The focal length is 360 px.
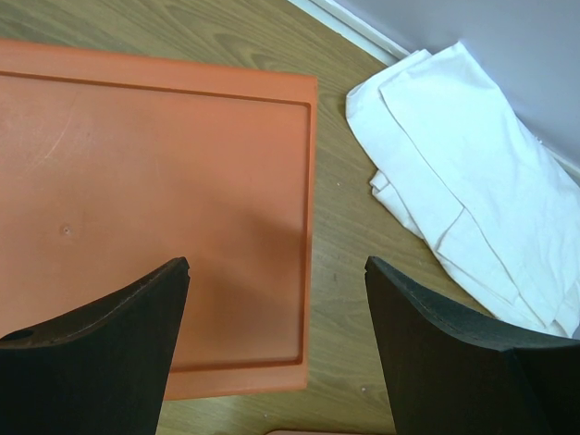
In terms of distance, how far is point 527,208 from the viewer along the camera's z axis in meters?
0.369

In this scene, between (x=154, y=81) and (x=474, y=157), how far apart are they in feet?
1.026

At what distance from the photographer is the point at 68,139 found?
0.526 ft

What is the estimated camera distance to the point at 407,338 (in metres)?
0.098

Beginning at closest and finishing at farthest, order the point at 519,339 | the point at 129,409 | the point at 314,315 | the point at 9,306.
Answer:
the point at 519,339 → the point at 129,409 → the point at 9,306 → the point at 314,315

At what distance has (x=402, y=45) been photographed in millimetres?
360

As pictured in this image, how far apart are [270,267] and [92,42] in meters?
0.250

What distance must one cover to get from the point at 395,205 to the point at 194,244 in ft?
0.752

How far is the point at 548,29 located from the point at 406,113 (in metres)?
0.122

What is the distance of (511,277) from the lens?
1.207 feet

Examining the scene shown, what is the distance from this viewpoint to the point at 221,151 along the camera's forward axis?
0.176 meters

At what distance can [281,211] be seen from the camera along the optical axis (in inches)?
7.28

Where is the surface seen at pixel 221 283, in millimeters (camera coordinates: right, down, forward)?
(-34, 32, 179)

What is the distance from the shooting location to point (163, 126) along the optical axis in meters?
0.169

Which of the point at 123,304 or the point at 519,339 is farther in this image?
the point at 123,304

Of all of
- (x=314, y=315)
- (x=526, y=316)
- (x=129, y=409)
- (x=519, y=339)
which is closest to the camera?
(x=519, y=339)

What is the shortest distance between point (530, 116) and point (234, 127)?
340 mm

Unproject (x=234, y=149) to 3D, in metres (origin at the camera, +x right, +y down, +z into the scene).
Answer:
(-0.027, -0.033, 0.178)

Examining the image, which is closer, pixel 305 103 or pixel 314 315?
pixel 305 103

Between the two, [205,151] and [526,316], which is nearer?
[205,151]

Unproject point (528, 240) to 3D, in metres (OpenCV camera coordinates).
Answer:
(0.246, 0.023, 0.371)

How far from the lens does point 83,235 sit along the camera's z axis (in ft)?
0.536

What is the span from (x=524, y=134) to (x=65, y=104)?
40.2 centimetres
